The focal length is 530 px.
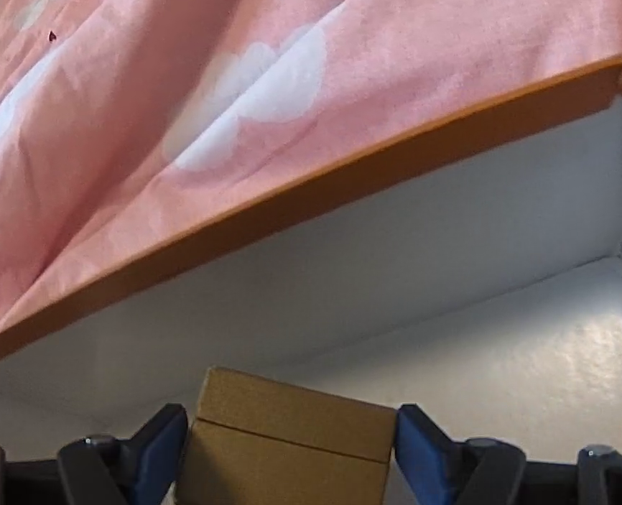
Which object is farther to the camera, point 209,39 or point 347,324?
point 209,39

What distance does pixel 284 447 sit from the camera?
4.61 inches

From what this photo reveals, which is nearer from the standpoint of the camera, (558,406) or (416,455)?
(416,455)

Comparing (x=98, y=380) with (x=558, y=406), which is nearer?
(x=558, y=406)

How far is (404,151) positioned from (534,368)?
0.115m

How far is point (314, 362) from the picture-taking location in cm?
24.2

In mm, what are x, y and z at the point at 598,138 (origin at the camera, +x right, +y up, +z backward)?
(81, 33, -134)

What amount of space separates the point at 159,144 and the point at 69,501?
0.962 feet

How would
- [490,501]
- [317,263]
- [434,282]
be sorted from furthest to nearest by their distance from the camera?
1. [434,282]
2. [317,263]
3. [490,501]

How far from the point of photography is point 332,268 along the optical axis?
0.178m

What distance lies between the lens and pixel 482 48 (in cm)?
20.3

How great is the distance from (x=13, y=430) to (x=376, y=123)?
23.4 cm

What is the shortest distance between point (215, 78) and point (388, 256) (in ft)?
0.624

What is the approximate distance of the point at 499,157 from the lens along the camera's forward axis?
139 millimetres

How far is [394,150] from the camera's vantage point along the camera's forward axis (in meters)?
0.132

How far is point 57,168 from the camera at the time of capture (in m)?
0.320

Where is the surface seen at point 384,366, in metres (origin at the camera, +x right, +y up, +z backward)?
(0.032, -0.049, -0.227)

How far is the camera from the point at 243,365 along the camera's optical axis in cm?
23.8

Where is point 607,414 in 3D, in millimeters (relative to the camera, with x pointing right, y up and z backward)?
(113, -59, -174)

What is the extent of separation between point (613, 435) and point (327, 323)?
0.122m

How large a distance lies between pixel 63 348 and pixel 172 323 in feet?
0.164

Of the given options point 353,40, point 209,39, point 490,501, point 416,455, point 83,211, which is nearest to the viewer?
point 490,501

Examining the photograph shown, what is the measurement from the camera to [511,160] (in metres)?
0.140
